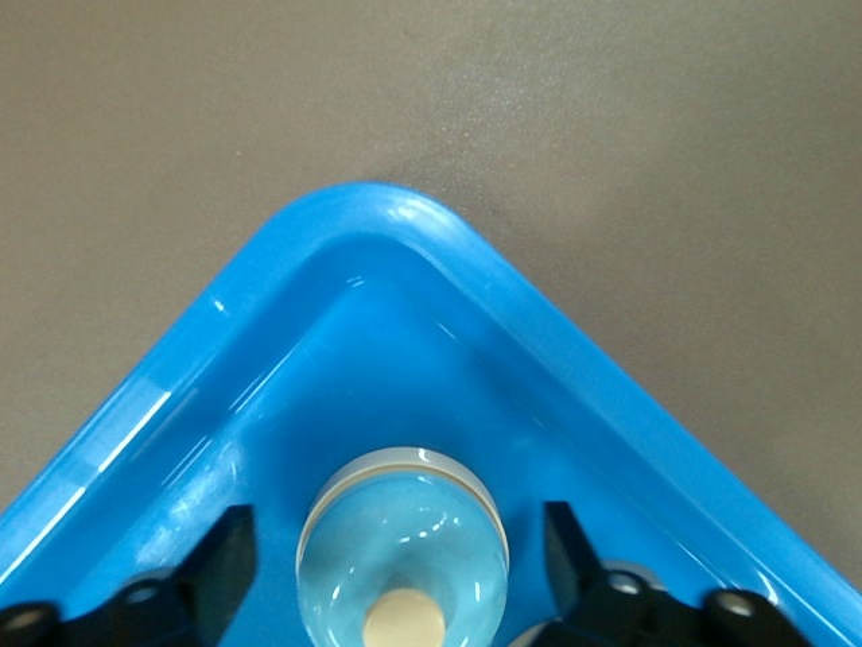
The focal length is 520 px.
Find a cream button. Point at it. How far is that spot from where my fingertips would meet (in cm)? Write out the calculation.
Where the fingertips would meet: pixel (399, 515), depth: about 16.4 cm
Cream button: pixel (406, 619), depth: about 12.4 cm
Ahead = object depth - fingertip depth = 12.4 - 16.4 = -4.0 cm
Right of the fingertips: about 0.4 cm
Down from the fingertips: about 1.1 cm
Distance = sqrt(ahead^2 + right^2 + down^2) = sqrt((-4.0)^2 + 0.4^2 + 1.1^2) = 4.2 cm
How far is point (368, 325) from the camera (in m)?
0.17
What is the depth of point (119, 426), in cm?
13.2
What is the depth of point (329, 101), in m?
0.16
